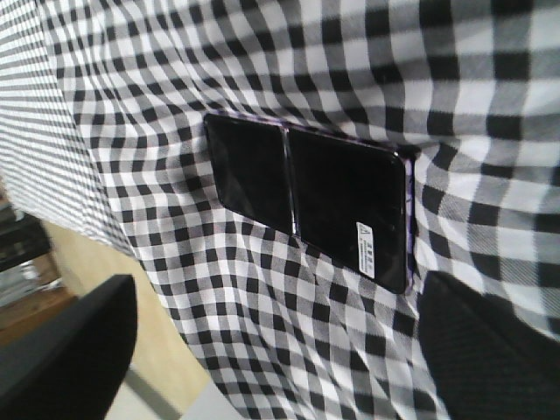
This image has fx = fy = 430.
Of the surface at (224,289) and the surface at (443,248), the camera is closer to the surface at (443,248).
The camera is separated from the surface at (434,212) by 6.5 in.
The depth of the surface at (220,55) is 8.4 in.
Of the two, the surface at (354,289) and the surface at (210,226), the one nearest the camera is the surface at (354,289).
